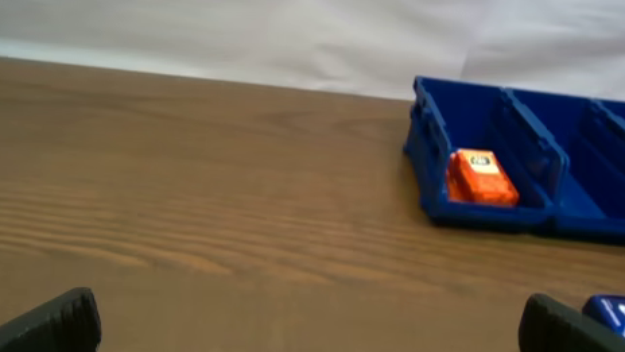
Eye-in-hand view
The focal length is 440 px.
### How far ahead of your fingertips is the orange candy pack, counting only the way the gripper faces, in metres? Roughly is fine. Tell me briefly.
0.26 metres along the approach axis.

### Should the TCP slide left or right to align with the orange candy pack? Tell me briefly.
It's right for the orange candy pack.

